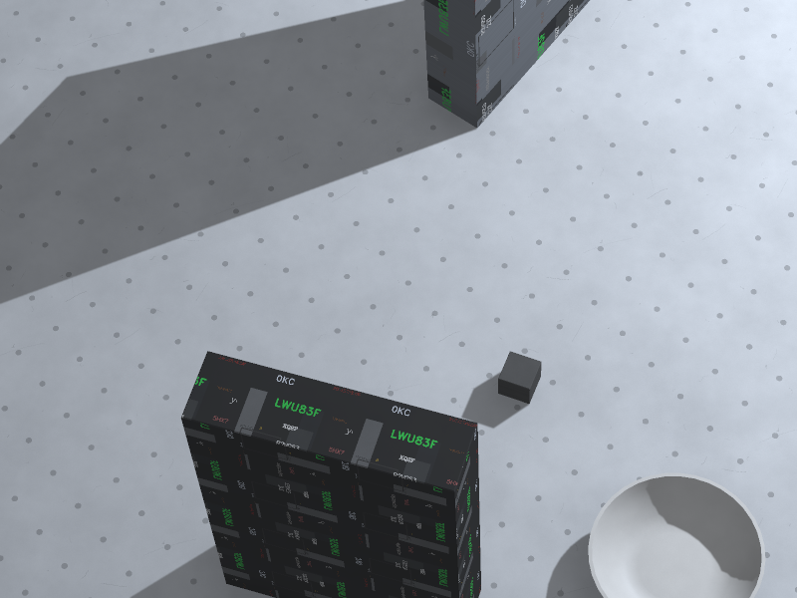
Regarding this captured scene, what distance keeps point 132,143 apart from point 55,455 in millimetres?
316

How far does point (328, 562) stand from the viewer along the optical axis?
5.908 feet

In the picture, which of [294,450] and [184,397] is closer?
[294,450]

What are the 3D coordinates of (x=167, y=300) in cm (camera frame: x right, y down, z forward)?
(-20.1, 0.1, 204.6)

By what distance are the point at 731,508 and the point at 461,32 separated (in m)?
0.465

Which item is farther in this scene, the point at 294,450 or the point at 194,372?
the point at 194,372

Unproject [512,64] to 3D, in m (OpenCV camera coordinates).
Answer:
(0.102, -0.211, 2.105)

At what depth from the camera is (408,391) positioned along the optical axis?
199.4 centimetres

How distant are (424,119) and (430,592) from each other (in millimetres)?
515

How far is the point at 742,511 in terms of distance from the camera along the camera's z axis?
189.6cm

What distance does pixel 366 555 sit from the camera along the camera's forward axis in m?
1.763

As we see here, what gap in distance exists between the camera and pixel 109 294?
2.051 metres

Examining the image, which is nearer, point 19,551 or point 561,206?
point 19,551

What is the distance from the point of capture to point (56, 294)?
6.737 ft

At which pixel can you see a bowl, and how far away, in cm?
(675, 541), 191.3 cm

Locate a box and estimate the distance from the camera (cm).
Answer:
(333, 487), 166.9 cm

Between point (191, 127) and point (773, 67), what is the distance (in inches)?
21.01

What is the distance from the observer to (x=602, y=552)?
74.59 inches

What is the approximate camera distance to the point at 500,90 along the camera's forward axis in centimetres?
211.6
